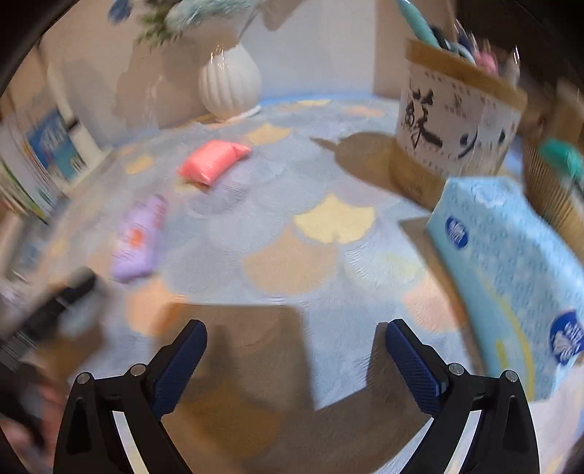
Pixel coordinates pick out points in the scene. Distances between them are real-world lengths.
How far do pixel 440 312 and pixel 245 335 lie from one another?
0.115 m

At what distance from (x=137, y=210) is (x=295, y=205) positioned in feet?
0.467

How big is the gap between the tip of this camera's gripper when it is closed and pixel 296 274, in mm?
27

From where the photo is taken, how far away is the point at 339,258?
0.139m

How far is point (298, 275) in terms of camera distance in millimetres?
136

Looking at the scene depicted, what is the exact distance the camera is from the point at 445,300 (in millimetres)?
114

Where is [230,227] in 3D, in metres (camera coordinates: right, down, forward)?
(-0.048, -0.023, 0.163)

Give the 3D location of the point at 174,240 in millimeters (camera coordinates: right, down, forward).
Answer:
(-97, -14, 164)

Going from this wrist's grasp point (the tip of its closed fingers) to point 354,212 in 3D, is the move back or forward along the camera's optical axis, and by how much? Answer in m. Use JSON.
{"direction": "forward", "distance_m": 0.027}

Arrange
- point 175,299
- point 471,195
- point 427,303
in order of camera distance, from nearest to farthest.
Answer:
point 471,195 → point 427,303 → point 175,299

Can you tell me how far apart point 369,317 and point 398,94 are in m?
0.399

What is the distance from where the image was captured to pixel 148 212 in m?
0.160

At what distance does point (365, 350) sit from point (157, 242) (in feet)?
0.573

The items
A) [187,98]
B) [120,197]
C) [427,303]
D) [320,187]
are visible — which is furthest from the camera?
[187,98]

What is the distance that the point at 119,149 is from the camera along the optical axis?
329mm

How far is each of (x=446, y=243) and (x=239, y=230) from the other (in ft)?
0.464

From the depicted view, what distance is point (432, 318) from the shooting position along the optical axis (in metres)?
0.110

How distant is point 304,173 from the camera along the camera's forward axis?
185 millimetres

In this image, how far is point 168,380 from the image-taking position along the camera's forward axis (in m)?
0.065

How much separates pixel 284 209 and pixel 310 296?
0.071 m

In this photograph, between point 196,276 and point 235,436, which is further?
point 196,276

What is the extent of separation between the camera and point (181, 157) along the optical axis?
234 mm

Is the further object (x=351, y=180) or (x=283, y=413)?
(x=351, y=180)

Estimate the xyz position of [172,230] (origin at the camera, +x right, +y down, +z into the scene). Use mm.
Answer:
(-104, -23, 170)

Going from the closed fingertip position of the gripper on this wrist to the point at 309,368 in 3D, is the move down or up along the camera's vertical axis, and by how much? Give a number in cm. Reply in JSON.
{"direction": "down", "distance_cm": 2.1}

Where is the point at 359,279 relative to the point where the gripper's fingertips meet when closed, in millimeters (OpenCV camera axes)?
(37, -24, 0)
